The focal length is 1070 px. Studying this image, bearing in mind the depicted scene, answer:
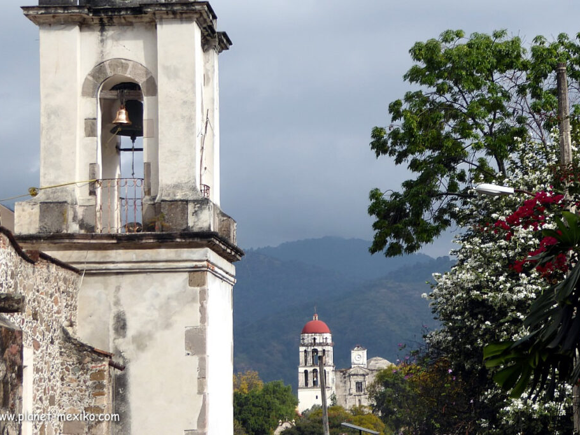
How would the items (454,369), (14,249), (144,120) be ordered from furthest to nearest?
1. (454,369)
2. (144,120)
3. (14,249)

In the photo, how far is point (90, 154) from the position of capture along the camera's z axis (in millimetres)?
15019

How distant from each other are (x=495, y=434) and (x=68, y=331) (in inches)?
403

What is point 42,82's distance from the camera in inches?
595

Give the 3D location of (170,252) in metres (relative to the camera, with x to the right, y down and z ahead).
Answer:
(-1.59, 0.47, 14.34)

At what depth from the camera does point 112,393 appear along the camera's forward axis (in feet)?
46.2

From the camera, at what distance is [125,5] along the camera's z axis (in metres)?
15.2

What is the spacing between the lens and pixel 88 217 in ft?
48.5

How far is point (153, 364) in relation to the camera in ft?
46.5

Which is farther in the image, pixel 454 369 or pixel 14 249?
pixel 454 369

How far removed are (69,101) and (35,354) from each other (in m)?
3.88

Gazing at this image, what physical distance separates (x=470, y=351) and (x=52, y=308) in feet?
34.0

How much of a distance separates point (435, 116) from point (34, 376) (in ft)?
46.3

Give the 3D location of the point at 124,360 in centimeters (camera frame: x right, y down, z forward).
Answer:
(-218, 188, 1422)

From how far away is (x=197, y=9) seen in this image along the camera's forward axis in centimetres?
1490

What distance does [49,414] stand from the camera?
1346 cm

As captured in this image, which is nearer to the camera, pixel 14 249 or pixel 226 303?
pixel 14 249

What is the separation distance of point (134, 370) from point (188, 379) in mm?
713

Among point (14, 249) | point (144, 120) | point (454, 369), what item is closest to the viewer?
point (14, 249)

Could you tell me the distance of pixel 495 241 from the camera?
20672 mm

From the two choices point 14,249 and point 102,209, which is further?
point 102,209

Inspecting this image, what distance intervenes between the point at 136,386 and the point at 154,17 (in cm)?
510

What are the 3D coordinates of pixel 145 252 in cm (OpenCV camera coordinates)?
(-192, 47, 1434)
